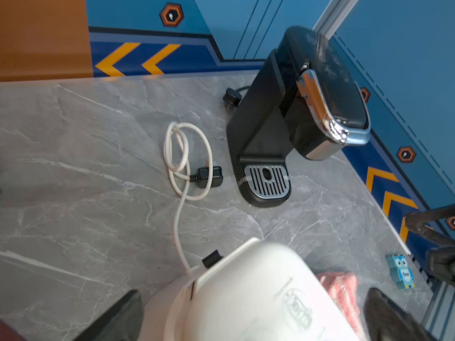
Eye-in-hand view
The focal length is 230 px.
Since the black plug at (200,178) won't move, the pink cloth at (338,282) must go to the left in the image to meet it.
compared to the black plug at (200,178), the black coffee machine at (302,109) is more to the right in this shot.
The vertical direction in the picture that takes the black coffee machine at (302,109) to the pink cloth at (338,282) is down.
Vertical direction in the photo, the black plug at (200,178) to the pink cloth at (338,282): down.
